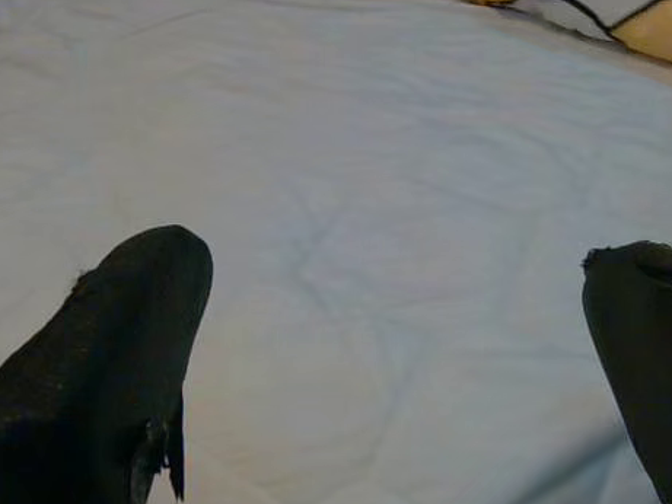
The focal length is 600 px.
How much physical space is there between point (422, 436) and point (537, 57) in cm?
35.6

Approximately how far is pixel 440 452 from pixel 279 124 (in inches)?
11.39

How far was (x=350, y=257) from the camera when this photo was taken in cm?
36.5

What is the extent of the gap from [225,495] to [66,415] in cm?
23.7

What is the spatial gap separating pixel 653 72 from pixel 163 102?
0.406 meters

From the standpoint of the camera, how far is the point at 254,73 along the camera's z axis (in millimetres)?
538

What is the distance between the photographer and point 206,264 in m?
0.100

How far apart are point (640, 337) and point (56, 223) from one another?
16.10 inches

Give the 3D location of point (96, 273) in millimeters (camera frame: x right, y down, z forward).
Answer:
(-33, 3, 83)

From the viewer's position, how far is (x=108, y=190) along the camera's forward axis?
439 mm

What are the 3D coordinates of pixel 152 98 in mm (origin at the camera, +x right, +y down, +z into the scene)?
(-161, -135, 525)

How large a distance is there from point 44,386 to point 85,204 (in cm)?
39.8

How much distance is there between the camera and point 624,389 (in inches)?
3.45

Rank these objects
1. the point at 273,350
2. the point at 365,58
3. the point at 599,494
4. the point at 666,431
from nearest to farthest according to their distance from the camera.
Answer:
the point at 666,431
the point at 599,494
the point at 273,350
the point at 365,58

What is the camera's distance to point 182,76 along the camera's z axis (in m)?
0.547

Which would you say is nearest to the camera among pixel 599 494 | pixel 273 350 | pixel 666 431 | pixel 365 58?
pixel 666 431

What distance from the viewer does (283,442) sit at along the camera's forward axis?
0.290 m

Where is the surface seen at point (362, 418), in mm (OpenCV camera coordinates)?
(13, 80, 294)

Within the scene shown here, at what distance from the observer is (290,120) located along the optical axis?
476mm

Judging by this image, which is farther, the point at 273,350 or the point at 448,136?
the point at 448,136

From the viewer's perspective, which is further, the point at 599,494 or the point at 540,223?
the point at 540,223

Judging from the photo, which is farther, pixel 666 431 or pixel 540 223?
pixel 540 223

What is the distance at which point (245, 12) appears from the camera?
63.4 centimetres
